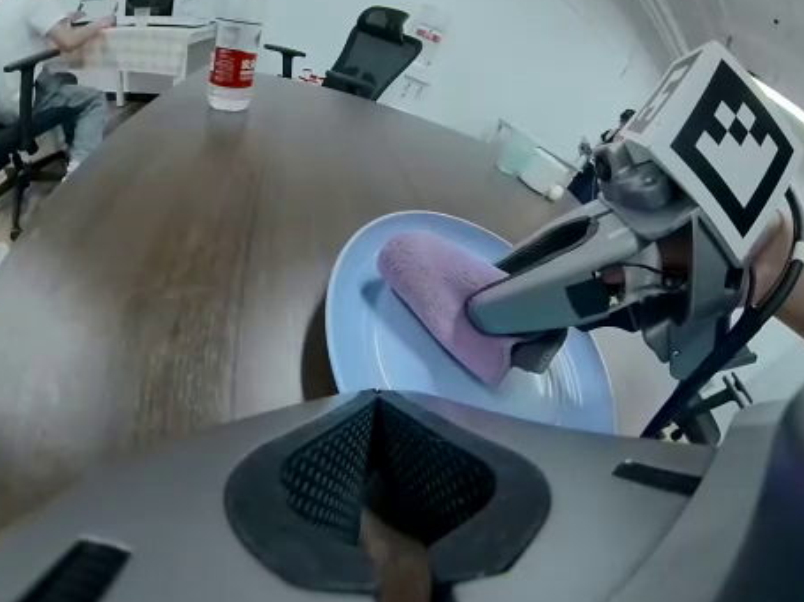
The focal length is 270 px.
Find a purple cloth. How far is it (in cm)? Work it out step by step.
Location: (435, 288)
Edges: (427, 327), (490, 265)
Apparent size = sqrt((490 - 427)^2 + (327 - 265)^2) = 88 px
Real size: about 5.6 cm
Distance from the camera = focal length * real size / apparent size = 270 * 5.6 / 88 = 17.2 cm
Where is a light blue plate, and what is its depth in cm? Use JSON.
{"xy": [359, 311], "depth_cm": 17.2}
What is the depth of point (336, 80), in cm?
104.9
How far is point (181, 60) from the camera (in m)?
1.00
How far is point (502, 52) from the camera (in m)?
2.05
